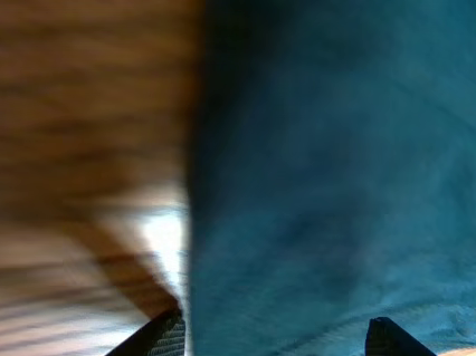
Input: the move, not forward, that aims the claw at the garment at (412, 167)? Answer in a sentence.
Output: You'd go 3.4 centimeters right and 4.0 centimeters up.
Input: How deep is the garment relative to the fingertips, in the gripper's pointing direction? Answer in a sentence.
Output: I'd say 1.4 centimeters.
